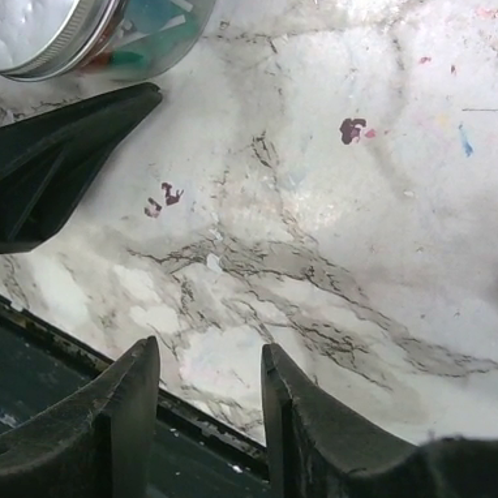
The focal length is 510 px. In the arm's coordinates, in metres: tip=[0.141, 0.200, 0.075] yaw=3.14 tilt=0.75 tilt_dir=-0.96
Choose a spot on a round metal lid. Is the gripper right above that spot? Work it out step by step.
Round metal lid: pixel (11, 24)
Spot straight below the gripper: (290, 297)
Offset right in the picture: about -0.058 m
Offset up in the picture: about 0.094 m
Picture right, in the arm's axes = (cos(yaw), sin(yaw)) = (cos(3.14), sin(3.14)) = (-1.000, 0.002)
Picture up, in the arm's axes = (-sin(yaw), cos(yaw)) = (-0.002, -1.000)
Move = offset right * picture right + offset up * picture up = -0.058 * (-1.000, 0.002) + 0.094 * (-0.002, -1.000) = (0.058, -0.094) m
New position = tip + move = (0.141, 0.200) + (0.058, -0.094) = (0.199, 0.106) m
Distance to move = sqrt(0.058^2 + (-0.094)^2) = 0.110 m
Lined up (within 0.02 m)? 0.110 >= 0.02, so no
